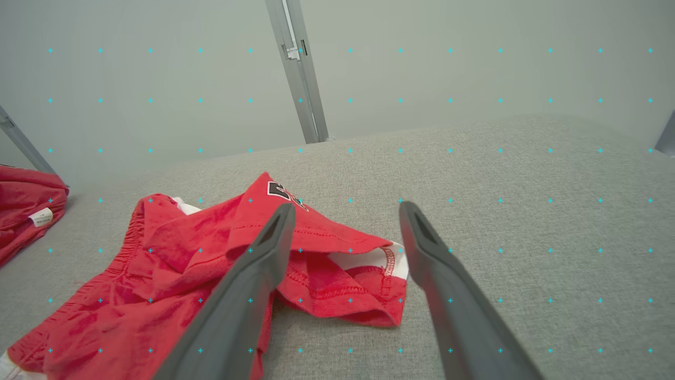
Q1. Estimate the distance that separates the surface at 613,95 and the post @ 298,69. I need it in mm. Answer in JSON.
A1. {"estimate_mm": 805}

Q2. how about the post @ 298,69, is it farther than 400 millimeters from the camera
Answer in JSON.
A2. {"estimate": true}

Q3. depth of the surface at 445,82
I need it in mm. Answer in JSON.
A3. {"estimate_mm": 656}

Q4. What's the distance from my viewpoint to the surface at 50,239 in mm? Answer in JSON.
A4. {"estimate_mm": 342}

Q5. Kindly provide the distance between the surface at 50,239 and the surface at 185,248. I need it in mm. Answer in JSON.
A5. {"estimate_mm": 320}

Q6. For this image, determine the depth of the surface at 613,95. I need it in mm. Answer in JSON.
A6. {"estimate_mm": 627}

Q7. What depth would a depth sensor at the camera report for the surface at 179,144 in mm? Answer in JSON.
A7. {"estimate_mm": 812}

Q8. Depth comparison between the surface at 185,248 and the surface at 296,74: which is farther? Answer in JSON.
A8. {"estimate": "surface at 296,74"}

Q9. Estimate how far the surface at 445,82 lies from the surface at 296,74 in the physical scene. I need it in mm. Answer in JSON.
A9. {"estimate_mm": 381}

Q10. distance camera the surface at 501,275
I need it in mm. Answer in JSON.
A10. {"estimate_mm": 186}

